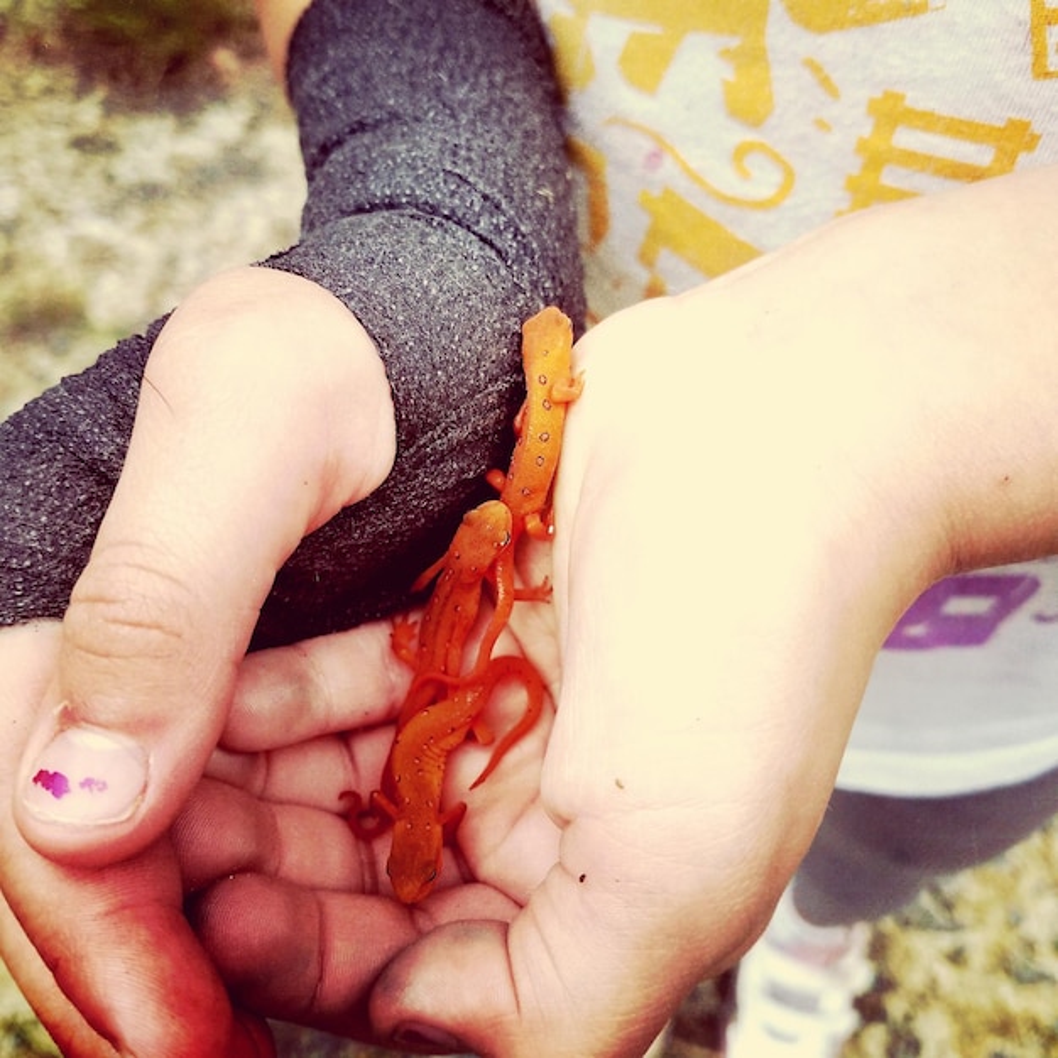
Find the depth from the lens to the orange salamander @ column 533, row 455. Approximately 17.5 centimeters.
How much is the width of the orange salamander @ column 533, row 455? Approximately 0.5 centimeters.
